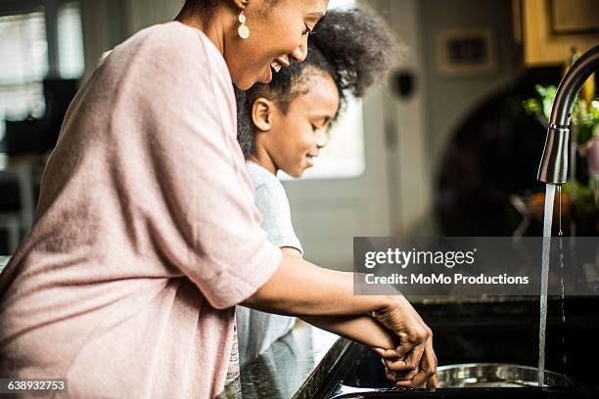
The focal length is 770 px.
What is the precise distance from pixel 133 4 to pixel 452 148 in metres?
2.20

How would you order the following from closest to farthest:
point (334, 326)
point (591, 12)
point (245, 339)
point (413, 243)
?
point (334, 326)
point (245, 339)
point (413, 243)
point (591, 12)

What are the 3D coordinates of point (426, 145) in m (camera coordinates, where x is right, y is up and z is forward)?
(0.80, 0.34, 4.83)

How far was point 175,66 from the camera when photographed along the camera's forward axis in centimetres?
69

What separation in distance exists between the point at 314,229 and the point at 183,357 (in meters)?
4.20

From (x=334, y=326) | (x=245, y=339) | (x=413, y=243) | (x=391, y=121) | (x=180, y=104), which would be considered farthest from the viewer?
(x=391, y=121)

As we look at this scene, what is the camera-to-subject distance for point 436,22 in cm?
484

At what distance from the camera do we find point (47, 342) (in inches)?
27.9

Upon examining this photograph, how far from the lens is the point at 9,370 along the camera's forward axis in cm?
73

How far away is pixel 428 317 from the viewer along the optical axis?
1.27 metres

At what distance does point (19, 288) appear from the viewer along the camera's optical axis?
73 cm

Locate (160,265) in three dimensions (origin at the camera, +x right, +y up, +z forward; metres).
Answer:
(-0.13, -0.06, 0.72)

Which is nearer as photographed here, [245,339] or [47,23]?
[245,339]

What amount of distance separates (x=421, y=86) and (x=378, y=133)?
411 millimetres

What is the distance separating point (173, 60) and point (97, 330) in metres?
0.26

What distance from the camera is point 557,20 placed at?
245 centimetres

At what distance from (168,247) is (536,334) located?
0.75 meters

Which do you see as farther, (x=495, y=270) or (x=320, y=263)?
(x=320, y=263)

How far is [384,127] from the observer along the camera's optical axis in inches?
188

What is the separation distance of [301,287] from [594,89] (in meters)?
1.06

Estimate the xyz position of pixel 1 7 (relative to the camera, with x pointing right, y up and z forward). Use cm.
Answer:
(-200, 129, 516)

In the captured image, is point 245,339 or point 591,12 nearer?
point 245,339

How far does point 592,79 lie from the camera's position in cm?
151
